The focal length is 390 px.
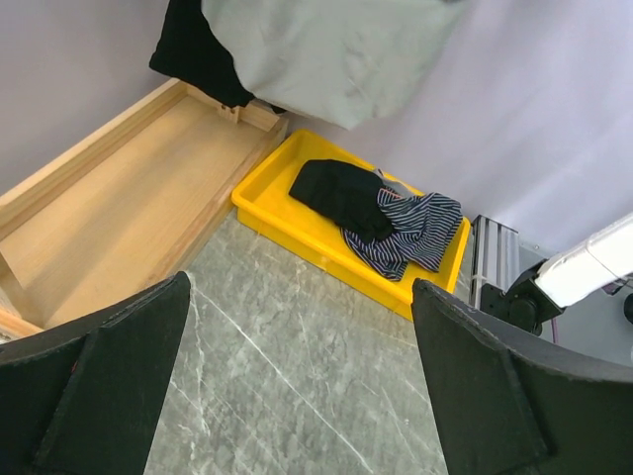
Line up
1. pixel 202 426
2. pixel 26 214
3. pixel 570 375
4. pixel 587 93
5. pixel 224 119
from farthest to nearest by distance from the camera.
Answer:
1. pixel 224 119
2. pixel 587 93
3. pixel 26 214
4. pixel 202 426
5. pixel 570 375

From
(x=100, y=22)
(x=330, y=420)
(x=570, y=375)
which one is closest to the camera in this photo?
(x=570, y=375)

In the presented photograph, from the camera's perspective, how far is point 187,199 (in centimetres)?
63.6

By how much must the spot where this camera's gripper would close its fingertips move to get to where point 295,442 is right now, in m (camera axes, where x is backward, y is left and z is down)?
(-0.311, 0.018, 0.225)

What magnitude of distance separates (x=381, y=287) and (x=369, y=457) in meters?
0.224

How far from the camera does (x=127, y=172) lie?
63.5 centimetres

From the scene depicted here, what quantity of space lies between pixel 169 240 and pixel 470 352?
1.797 feet

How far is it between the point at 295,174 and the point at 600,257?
1.637ft

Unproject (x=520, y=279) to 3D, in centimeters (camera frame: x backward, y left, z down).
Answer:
(-56.1, -30.0, 5.8)

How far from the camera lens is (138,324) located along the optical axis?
0.353ft

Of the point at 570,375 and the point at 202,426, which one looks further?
the point at 202,426

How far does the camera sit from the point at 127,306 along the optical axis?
0.352ft

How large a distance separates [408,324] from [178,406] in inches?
13.92

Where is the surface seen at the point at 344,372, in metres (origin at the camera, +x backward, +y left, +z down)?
(-0.532, -0.041, 0.182)

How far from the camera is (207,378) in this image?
1.565 feet

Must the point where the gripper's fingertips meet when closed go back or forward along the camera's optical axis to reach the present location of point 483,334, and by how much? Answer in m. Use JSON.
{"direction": "back", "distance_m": 0.060}

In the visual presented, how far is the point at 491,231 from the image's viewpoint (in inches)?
32.14

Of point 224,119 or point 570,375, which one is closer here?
point 570,375

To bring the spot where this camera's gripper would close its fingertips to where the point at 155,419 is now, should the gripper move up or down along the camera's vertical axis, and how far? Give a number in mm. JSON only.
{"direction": "down", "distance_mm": 39}

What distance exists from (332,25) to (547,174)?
0.521 metres

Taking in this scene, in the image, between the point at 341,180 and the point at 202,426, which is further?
the point at 341,180

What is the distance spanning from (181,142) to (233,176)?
6.16 inches

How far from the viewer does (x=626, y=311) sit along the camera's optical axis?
30.38 inches

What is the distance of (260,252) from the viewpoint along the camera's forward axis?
61.6 centimetres

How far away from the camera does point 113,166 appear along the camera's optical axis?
634mm

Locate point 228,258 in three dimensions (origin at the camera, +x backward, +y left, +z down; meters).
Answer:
(-0.593, 0.132, 0.029)

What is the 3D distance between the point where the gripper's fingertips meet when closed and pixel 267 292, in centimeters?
43.6
